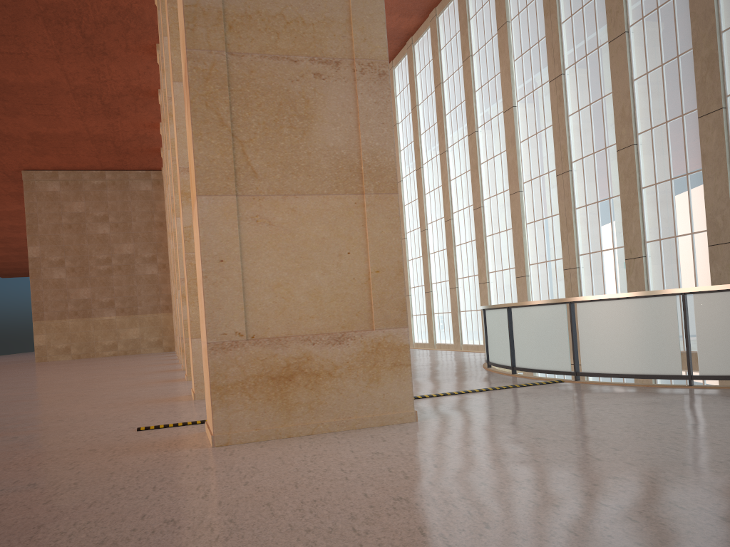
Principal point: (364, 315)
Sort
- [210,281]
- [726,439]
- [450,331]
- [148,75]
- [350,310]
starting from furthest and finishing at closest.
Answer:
[148,75], [450,331], [350,310], [210,281], [726,439]

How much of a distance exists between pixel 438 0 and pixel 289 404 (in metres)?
28.6

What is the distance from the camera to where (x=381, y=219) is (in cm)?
963

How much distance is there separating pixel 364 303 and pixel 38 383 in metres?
21.4

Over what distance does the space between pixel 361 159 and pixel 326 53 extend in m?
1.66

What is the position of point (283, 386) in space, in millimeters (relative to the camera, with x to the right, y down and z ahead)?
(-1177, 1033, 9100)

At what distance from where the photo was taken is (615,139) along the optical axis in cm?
2050

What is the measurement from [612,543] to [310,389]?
5.59 metres

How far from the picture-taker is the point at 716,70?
54.2ft

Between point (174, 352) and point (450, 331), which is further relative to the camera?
point (174, 352)

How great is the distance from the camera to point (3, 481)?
24.8 feet

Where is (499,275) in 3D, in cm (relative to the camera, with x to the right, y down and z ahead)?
(600, -177, 2819)

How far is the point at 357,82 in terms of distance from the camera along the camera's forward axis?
958 cm

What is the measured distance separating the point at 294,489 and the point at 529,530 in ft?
8.15

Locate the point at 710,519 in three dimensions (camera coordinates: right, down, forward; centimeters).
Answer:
(248, 147, 452)

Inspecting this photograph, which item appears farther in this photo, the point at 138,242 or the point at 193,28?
the point at 138,242

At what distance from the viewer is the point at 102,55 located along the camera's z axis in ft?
115

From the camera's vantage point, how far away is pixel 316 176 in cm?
937

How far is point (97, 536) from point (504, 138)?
2515 centimetres

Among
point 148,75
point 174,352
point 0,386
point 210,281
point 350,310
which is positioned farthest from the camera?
point 174,352

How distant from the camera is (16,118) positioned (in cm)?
4371

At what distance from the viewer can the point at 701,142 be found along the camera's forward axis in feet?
56.2

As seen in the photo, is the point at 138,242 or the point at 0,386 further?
the point at 138,242
